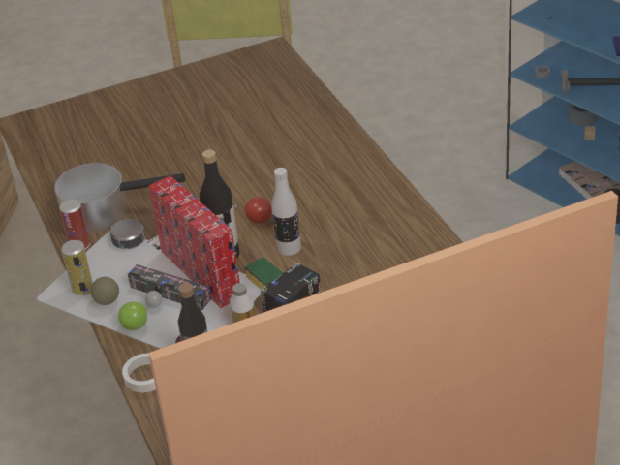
1. Compare the depth of the ball at x=105, y=291 and the point at x=13, y=133. Which is farther?
The point at x=13, y=133
2. does the camera sit more than 1.8 metres from the box at x=166, y=285
True or false?
True
3. Where along the depth axis is the can at x=127, y=233, counting from the camera?
3.24 metres
4. For the point at x=527, y=158 and the point at x=116, y=308, how much farther from the camera is the first?
1.71 metres
5. What distance separates the point at x=274, y=144 from the camera?
3.56 metres
